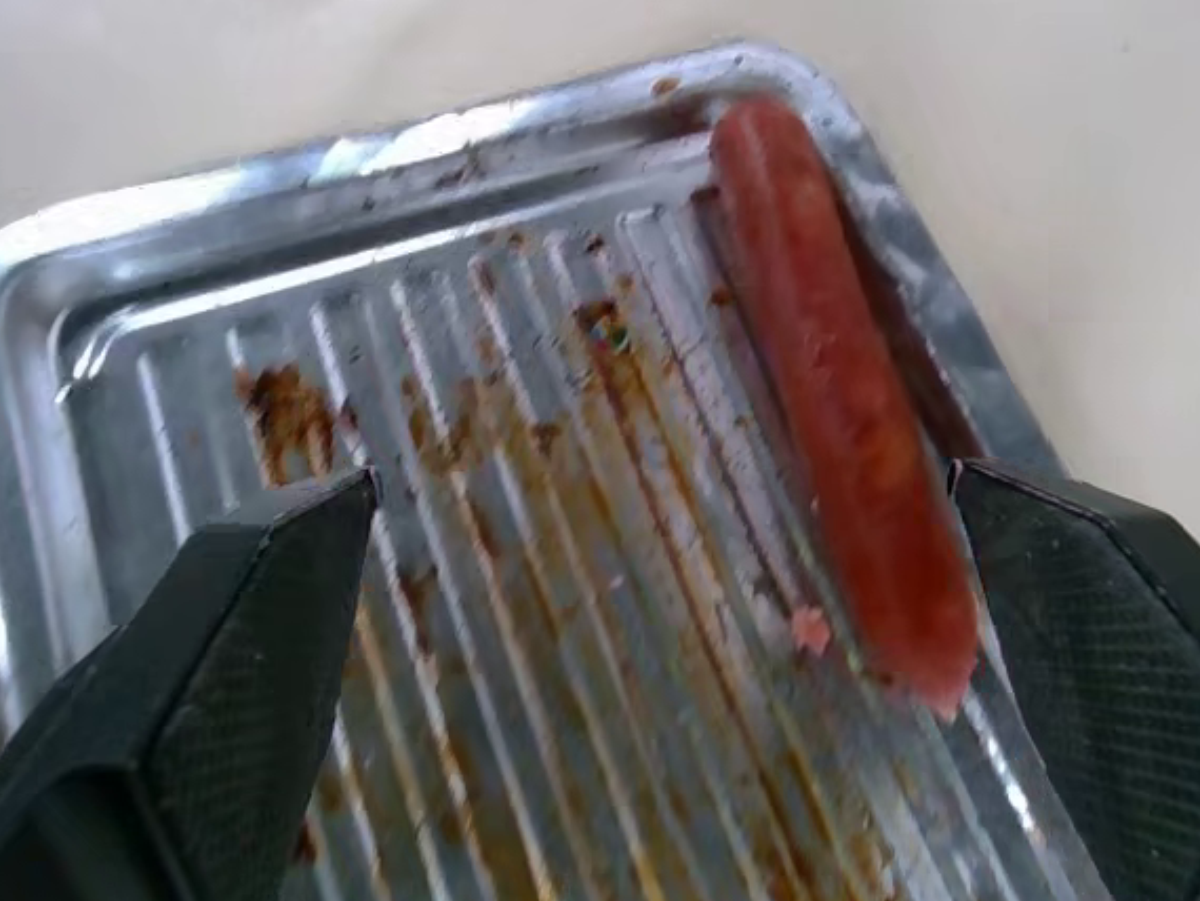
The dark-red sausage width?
21 millimeters
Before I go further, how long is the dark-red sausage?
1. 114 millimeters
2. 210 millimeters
1
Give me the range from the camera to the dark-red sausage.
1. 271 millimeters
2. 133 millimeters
2
